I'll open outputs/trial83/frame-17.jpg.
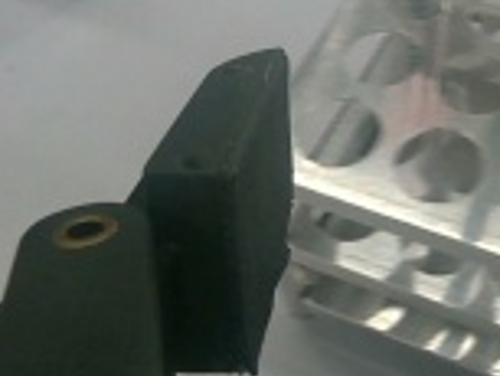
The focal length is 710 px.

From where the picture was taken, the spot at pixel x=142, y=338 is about six centimetres away.
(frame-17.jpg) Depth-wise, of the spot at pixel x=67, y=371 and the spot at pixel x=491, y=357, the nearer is the spot at pixel x=67, y=371.
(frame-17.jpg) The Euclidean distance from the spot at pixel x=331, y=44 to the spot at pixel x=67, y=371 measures twelve centimetres.
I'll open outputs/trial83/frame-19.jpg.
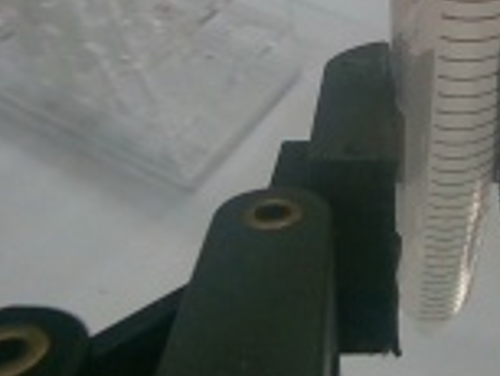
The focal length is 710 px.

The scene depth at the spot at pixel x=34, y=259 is thirty centimetres.
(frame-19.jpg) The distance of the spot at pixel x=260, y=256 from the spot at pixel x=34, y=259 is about twenty-five centimetres.
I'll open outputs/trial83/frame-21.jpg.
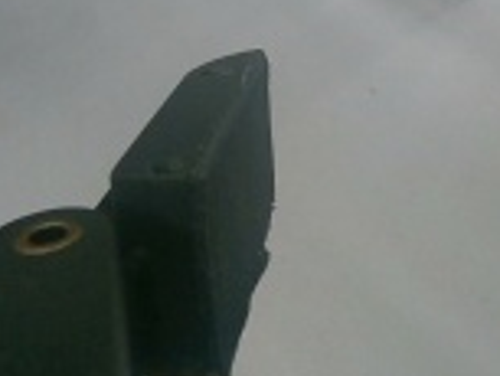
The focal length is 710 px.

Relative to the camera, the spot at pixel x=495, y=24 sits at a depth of twenty-three centimetres.
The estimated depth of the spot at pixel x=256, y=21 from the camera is twenty-six centimetres.
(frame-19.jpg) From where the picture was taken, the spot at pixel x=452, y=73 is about seven centimetres away.
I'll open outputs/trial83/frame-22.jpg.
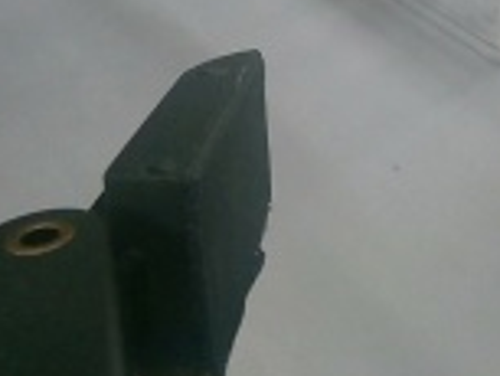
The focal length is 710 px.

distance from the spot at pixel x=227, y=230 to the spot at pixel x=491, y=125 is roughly fifteen centimetres
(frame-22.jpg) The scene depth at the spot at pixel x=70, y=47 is twenty-seven centimetres.
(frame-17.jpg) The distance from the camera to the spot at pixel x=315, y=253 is seventeen centimetres.
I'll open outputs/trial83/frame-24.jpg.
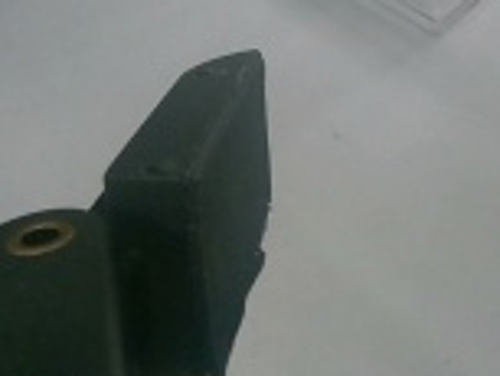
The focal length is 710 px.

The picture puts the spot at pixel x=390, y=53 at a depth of twenty-four centimetres.
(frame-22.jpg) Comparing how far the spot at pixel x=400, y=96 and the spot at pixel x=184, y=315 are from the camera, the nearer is the spot at pixel x=184, y=315.
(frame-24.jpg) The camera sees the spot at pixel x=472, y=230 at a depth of twenty centimetres.
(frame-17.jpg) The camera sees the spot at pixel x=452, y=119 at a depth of fifteen centimetres.
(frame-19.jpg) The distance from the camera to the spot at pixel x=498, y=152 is nine centimetres.
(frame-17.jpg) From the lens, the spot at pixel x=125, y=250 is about seven centimetres away.
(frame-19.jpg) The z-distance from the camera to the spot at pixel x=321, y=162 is seven centimetres.
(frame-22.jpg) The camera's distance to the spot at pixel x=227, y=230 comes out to nine centimetres.
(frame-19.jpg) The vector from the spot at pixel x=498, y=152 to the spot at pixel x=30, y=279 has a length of twenty-four centimetres.
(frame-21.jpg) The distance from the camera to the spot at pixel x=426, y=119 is twenty-two centimetres.
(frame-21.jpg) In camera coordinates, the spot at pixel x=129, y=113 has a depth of twenty-five centimetres.
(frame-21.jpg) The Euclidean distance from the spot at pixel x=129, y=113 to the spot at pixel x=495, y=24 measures thirteen centimetres.
